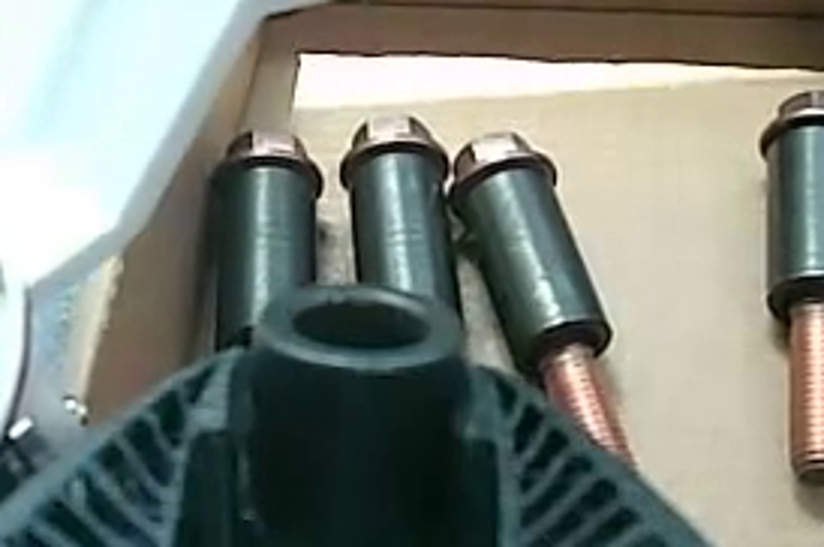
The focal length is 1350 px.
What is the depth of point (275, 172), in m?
0.244
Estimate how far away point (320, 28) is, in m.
0.293
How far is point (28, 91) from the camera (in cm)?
15.1
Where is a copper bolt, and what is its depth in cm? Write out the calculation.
Pixel: (819, 326)
Edges: (819, 302), (819, 485)
Span in pixels = 485 - 302 = 183 px
Actual span ≈ 3.2 cm
Depth = focal length * actual span / span in pixels = 1350 * 3.2 / 183 = 23.6 cm
